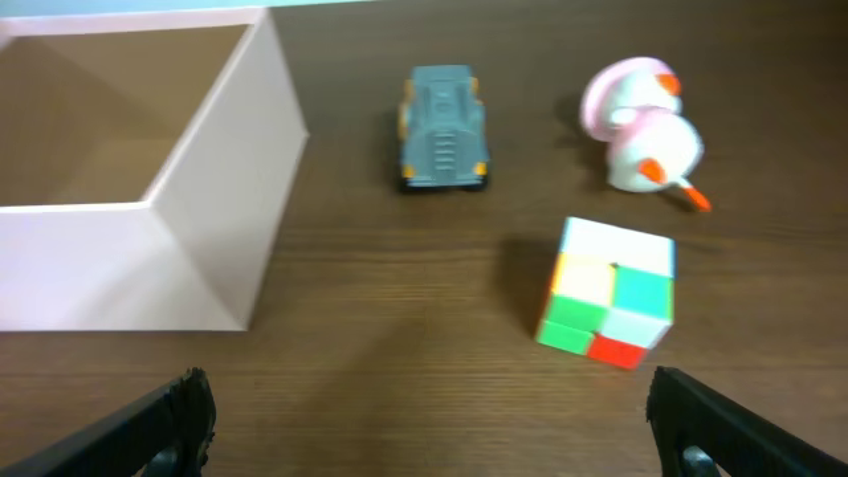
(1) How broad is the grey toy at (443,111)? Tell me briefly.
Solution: 53 mm, roughly.
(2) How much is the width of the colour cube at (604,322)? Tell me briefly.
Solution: roughly 51 mm
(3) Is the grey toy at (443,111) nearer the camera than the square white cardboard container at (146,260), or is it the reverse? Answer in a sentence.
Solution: It looks like the square white cardboard container is nearer.
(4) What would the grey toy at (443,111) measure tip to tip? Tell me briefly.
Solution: About 83 mm.
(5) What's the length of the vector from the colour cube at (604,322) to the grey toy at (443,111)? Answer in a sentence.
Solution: The distance is about 148 mm.
